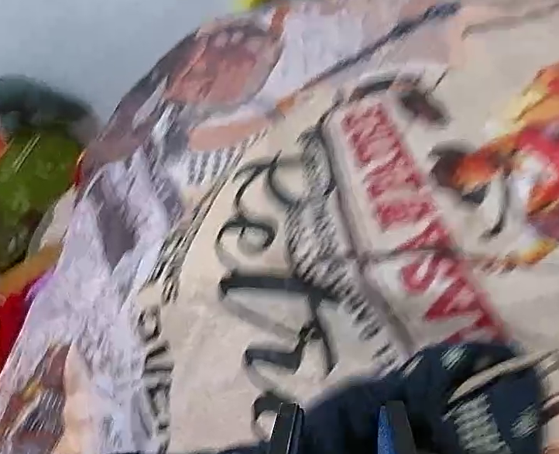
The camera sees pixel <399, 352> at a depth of two hundred fifty-eight millimetres.
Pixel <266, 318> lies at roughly three hundred ten millimetres from the camera.
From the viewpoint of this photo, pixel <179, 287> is three hundred fifty-nine millimetres away.
